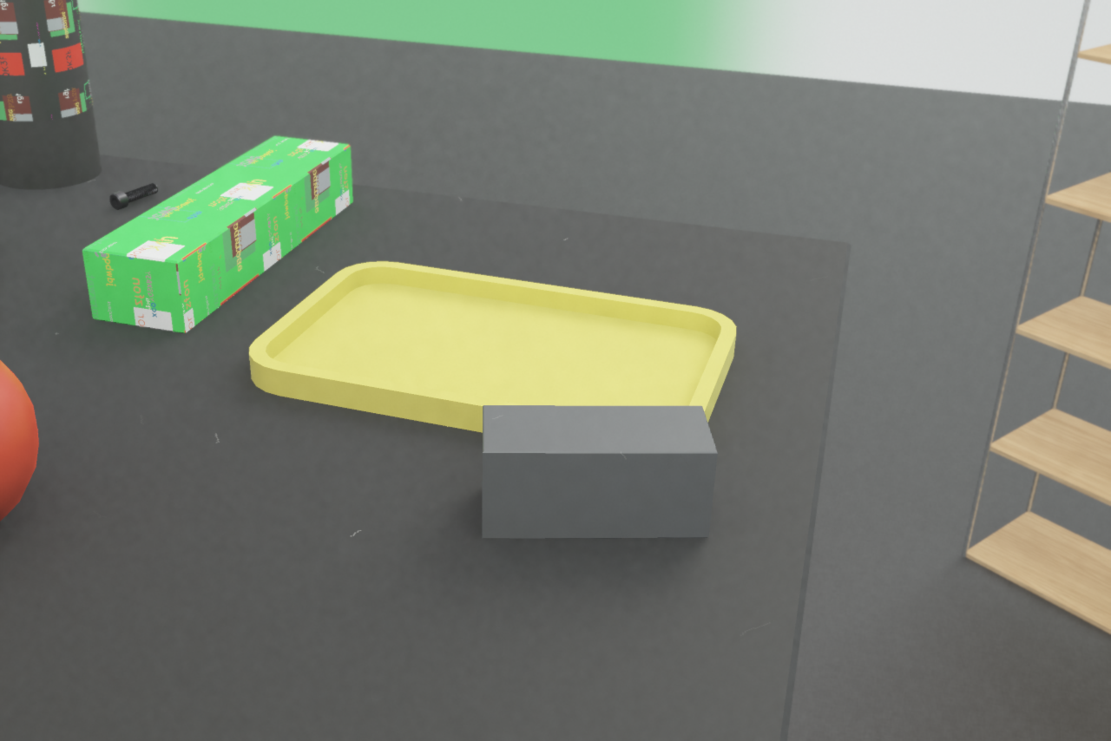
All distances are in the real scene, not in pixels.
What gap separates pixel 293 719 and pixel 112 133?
12.876 ft

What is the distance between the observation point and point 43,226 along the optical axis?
2.141ft

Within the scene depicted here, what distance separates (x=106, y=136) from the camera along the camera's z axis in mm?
3886

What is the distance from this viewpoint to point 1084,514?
2.121m

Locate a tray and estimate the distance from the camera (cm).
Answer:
[486, 346], 53.3 cm

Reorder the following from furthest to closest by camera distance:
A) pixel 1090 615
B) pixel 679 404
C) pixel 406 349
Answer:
1. pixel 1090 615
2. pixel 406 349
3. pixel 679 404

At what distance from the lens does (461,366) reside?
1.691 ft

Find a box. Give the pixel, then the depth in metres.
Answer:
(217,234), 0.556 metres

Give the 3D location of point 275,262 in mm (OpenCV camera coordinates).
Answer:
(-140, -54, 615)

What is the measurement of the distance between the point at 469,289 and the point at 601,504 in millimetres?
200

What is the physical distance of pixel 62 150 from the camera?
0.700 m

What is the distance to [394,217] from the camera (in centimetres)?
68.1

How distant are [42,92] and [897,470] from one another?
1.825 m

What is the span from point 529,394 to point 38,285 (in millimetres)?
256

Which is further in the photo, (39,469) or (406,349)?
(406,349)

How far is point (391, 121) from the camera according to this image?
4.141m

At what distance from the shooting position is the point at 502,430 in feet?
1.336

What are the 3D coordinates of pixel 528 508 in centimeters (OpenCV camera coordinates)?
(-0.9, 4.6, 40.5)
